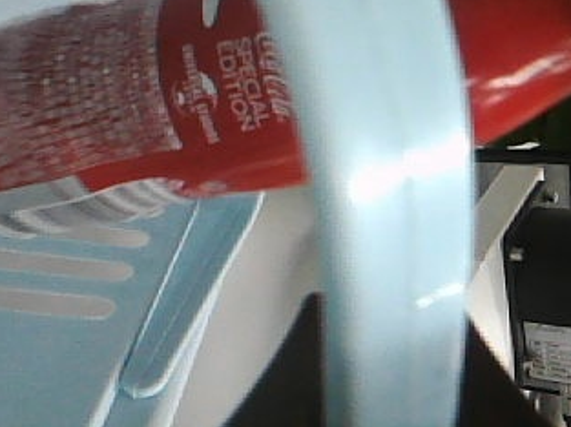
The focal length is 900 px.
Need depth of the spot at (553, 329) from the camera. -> 486 mm
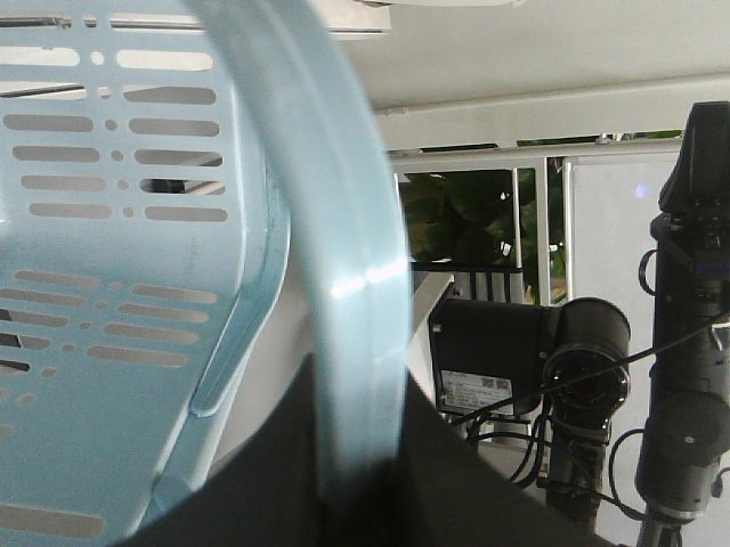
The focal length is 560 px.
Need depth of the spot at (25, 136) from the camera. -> 288 mm
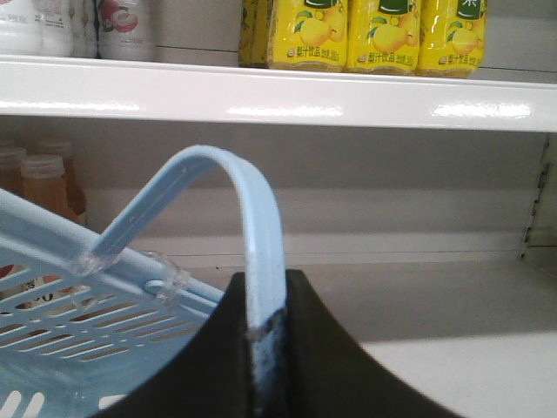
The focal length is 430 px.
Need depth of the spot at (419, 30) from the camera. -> 345 mm
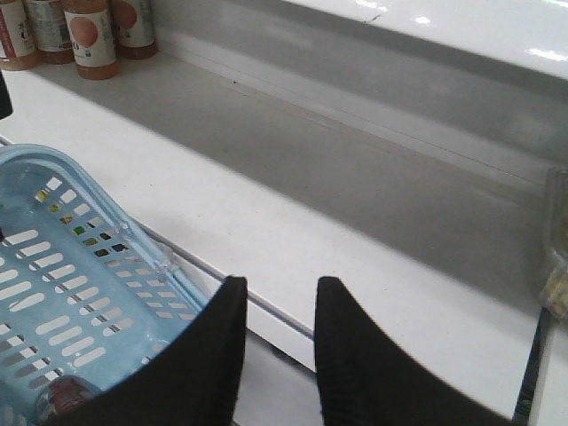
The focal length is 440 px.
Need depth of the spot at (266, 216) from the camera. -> 499 mm
